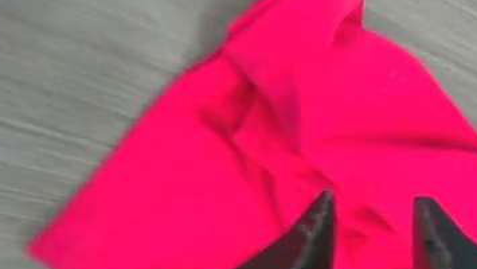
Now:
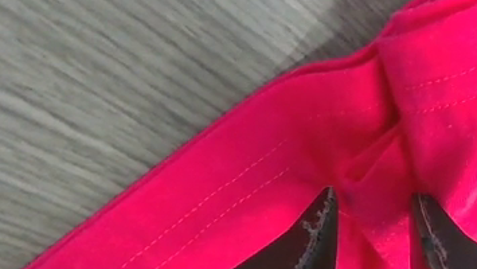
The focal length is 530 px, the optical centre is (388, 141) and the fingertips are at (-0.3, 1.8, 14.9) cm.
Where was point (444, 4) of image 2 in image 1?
[252, 13]
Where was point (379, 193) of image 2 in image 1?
[256, 134]
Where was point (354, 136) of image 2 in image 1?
[229, 105]
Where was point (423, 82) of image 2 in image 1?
[262, 63]
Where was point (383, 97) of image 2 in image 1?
[240, 77]
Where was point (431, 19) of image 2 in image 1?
[249, 24]
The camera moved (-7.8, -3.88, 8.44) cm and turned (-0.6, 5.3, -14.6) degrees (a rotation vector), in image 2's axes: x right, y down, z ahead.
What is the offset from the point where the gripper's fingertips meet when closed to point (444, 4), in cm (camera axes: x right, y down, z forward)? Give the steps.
Same point in image 1: (252, 13)
Lens distortion: small
With the camera's turn undone = (252, 13) rotated by (0.6, -5.3, 14.6) degrees = (237, -34)
Parallax in x = 237 - 444 = -207 px
Pixels from centre = 237 - 388 = -151 px
Depth = (focal length · move right - pixels from centre · move ahead) / parallax = (530 · (-7.8) - (-151) · 8.44) / (-207) = (-4134 - (-1274.44)) / (-207) = -2859.56 / (-207) = 13.8 cm
Right of the camera = (x - centre x) · depth / focal length = (444 - 388) · 13.8 / 530 = 1.5 cm
Down from the camera = (y - centre y) · depth / focal length = (4 - 141) · 13.8 / 530 = -3.6 cm
From the fingertips = (right, down, depth) - fingertips = (1.5, -3.6, 13.8) - (-0.3, 1.8, 14.9) = (1.8, -5.4, -1.1) cm
Between the fingers? no
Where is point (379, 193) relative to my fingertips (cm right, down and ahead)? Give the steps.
Same point in image 1: (256, 134)
Lens distortion: small
With the camera's turn undone = (256, 134) rotated by (0.6, -5.3, 14.6) degrees = (210, 88)
Parallax in x = 210 - 379 = -169 px
Pixels from centre = 210 - 388 = -178 px
Depth = (focal length · move right - pixels from centre · move ahead) / parallax = (530 · (-7.8) - (-178) · 8.44) / (-169) = (-4134 - (-1502.32)) / (-169) = -2631.68 / (-169) = 15.6 cm
Right of the camera = (x - centre x) · depth / focal length = (379 - 388) · 15.6 / 530 = -0.3 cm
Down from the camera = (y - centre y) · depth / focal length = (193 - 141) · 15.6 / 530 = 1.5 cm
From the fingertips = (right, down, depth) - fingertips = (-0.3, 1.5, 15.6) - (-0.3, 1.8, 14.9) = (0.0, -0.3, 0.7) cm
Between the fingers? maybe
